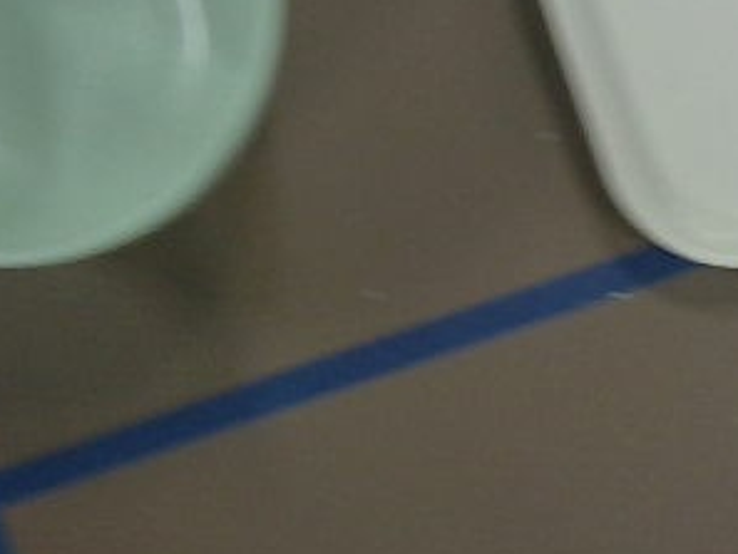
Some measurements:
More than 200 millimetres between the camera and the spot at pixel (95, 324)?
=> Yes
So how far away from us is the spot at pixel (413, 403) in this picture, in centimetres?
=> 32.5 centimetres
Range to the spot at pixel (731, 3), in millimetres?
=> 315 millimetres
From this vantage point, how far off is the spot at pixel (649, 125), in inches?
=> 12.4 inches
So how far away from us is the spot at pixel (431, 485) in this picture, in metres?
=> 0.323 metres
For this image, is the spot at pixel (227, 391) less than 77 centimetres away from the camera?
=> Yes
